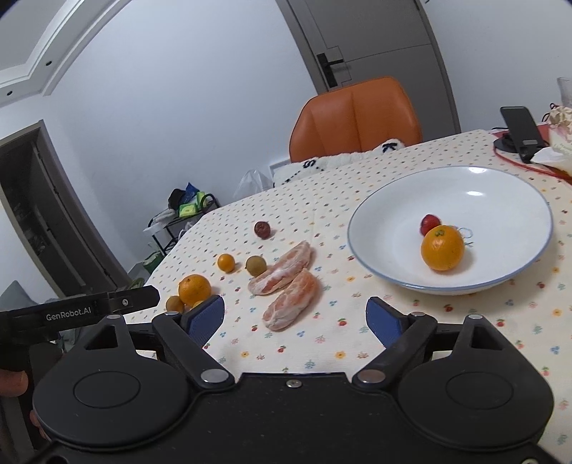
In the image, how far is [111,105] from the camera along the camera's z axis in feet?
5.399

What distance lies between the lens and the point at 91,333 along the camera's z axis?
0.067 meters

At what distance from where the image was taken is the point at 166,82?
60.76 inches

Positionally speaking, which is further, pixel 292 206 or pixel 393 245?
pixel 292 206

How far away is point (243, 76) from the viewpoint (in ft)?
4.912

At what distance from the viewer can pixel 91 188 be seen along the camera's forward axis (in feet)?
6.918

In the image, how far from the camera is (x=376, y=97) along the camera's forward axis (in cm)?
70.8

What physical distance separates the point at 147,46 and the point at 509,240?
2.259 m

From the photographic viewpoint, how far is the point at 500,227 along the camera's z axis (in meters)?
0.204

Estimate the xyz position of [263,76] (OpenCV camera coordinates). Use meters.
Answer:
(-0.199, -1.025, 1.488)

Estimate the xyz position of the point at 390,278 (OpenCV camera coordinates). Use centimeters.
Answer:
(6.9, 3.0, 17.9)

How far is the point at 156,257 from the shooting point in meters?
2.020

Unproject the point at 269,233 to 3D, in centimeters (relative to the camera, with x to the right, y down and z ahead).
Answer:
(-3.8, -0.4, 39.7)

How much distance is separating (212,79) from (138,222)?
1.493 meters

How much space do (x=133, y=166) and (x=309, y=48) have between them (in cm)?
167.5

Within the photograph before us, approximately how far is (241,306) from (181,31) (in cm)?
197.4

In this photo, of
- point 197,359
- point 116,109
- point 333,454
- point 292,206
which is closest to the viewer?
point 333,454

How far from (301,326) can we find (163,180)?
6.943 feet

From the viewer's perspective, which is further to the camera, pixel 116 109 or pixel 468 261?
pixel 116 109

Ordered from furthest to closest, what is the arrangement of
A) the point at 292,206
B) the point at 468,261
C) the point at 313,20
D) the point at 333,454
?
the point at 313,20 > the point at 292,206 > the point at 468,261 > the point at 333,454

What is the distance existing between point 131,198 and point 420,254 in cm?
250.3

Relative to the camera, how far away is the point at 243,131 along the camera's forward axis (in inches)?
67.00

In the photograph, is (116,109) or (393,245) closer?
(393,245)
